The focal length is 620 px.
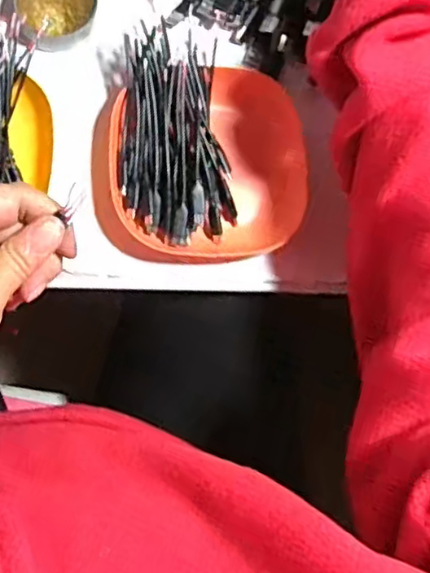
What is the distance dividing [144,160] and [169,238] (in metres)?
0.058

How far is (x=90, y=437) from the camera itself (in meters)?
0.367

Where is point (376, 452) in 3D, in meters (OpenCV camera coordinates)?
(0.071, 0.072, 0.334)

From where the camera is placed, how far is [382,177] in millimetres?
361

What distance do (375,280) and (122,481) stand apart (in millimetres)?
176

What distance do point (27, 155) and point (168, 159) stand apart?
4.09 inches

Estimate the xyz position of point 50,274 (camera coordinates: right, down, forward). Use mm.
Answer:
(-83, -7, 307)

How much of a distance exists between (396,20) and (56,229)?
0.210 m

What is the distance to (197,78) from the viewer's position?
1.435ft

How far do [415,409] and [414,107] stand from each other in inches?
5.93

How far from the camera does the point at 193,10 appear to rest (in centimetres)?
46.7

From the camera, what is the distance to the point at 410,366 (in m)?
0.316

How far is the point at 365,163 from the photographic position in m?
0.376

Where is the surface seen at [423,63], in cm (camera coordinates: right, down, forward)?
(10.8, -12.0, 33.6)

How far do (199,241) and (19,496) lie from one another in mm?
213

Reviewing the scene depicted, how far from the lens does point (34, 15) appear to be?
0.442m

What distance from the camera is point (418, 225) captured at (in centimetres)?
34.3

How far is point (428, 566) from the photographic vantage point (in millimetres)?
289
